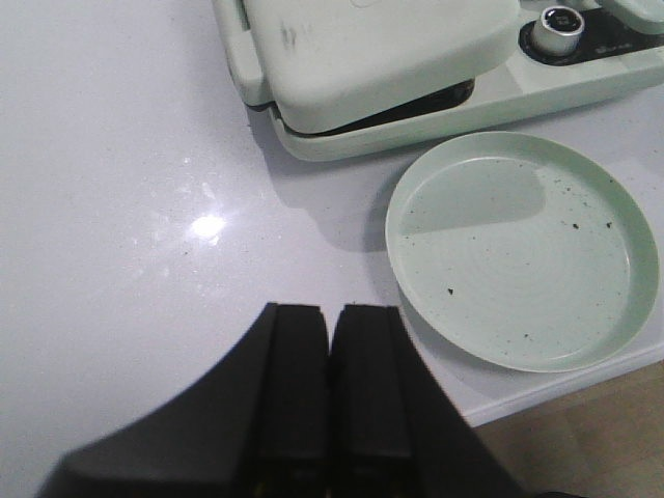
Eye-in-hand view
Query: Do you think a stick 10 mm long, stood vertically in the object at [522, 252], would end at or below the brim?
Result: Yes
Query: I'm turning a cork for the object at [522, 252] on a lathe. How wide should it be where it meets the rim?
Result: 169 mm
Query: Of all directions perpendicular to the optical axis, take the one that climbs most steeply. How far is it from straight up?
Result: 64°
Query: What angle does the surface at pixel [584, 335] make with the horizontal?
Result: 1°
